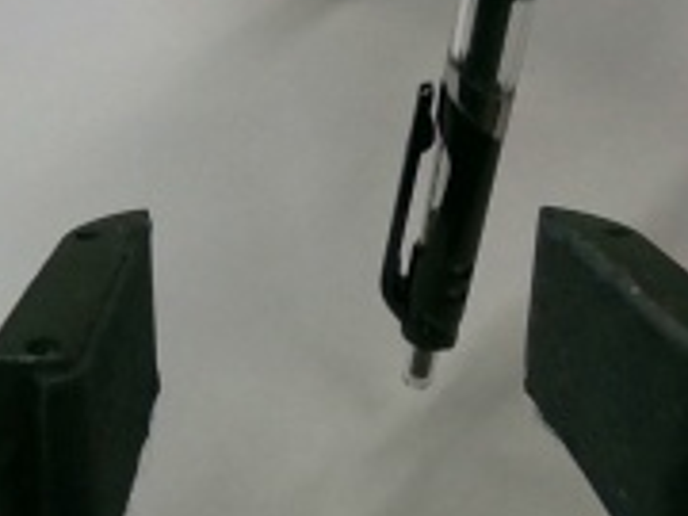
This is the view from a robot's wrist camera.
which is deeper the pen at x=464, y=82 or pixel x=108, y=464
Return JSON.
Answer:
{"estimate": "pen at x=464, y=82"}
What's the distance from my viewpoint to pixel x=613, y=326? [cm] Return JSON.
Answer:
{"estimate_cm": 8.9}
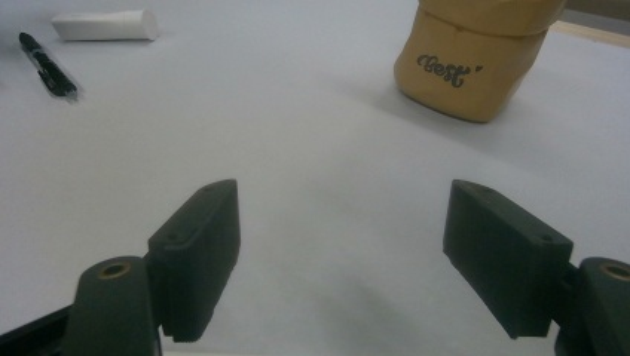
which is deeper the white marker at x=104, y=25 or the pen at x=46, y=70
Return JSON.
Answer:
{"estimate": "white marker"}
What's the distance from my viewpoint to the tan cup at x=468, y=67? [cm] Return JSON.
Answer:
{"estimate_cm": 18.8}
